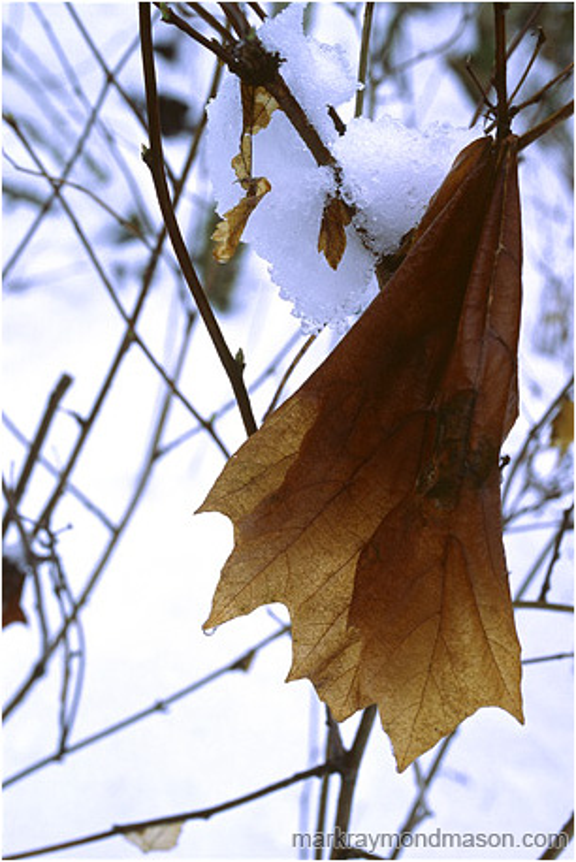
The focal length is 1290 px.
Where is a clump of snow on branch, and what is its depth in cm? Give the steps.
Pixel: (394, 174)
Endpoints: (360, 226), (433, 125)
Size in the image = sqrt((433 - 360)^2 + (226 - 125)^2) = 125 px
Physical size: about 2.6 cm
Depth = focal length * physical size / size in the image = 1290 * 2.6 / 125 = 26.8 cm
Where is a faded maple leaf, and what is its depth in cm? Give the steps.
Pixel: (398, 480)
Endpoints: (352, 712), (477, 142)
Size in the image = sqrt((477 - 352)^2 + (712 - 142)^2) = 584 px
Physical size: about 11.3 cm
Depth = focal length * physical size / size in the image = 1290 * 11.3 / 584 = 25.0 cm
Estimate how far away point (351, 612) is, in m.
0.253
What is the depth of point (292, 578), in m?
0.256
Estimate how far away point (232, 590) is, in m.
0.255
